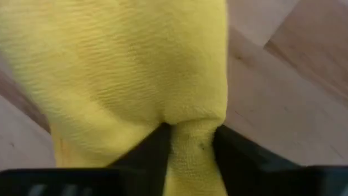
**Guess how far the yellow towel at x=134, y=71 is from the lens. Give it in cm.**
9.6 cm

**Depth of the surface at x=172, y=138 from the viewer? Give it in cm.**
10.1 cm

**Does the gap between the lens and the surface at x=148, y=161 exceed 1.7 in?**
Yes

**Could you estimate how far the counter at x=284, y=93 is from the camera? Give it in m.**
0.093 m

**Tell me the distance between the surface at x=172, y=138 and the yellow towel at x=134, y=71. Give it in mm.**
42 mm

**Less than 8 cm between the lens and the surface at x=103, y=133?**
No

